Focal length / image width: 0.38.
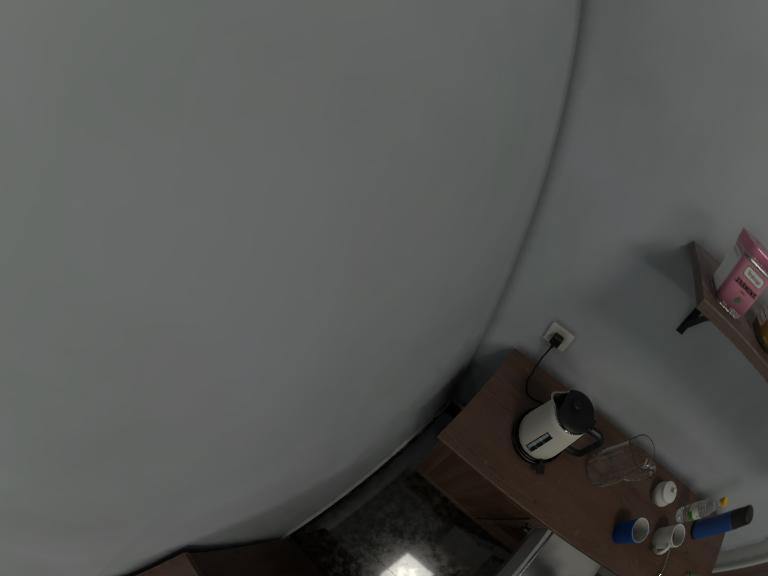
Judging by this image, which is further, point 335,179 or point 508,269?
point 508,269

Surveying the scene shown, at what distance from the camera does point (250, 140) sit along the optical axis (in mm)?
145

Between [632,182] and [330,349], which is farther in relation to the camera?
[632,182]

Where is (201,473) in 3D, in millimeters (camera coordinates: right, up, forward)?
(-250, -254, 283)

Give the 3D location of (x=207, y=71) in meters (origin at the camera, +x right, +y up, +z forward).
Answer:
(-0.092, 0.113, 0.101)

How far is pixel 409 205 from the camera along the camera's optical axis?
0.957ft

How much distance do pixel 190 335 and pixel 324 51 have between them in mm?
221

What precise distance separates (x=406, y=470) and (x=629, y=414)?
43.33 inches

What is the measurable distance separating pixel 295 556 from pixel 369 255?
4.607 feet

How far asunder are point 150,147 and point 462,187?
1.093 ft

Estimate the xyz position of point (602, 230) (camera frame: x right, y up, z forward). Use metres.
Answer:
(0.509, 0.134, 0.531)

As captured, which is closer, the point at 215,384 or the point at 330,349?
the point at 215,384

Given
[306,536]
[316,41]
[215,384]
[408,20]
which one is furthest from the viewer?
[306,536]

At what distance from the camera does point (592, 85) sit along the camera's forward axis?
376 millimetres

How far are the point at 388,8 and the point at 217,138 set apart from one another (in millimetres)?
151

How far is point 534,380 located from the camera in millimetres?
831

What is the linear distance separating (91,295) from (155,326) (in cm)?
5.5

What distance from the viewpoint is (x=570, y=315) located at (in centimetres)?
71.0

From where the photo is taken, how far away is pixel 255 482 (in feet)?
1.356

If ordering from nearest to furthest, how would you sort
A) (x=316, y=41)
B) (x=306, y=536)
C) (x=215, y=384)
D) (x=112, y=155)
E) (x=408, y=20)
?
(x=112, y=155) → (x=316, y=41) → (x=408, y=20) → (x=215, y=384) → (x=306, y=536)

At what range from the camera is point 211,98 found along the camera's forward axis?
11.3 cm

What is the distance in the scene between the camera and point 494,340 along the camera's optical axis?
3.347 feet

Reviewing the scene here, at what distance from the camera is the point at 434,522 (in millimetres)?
1103
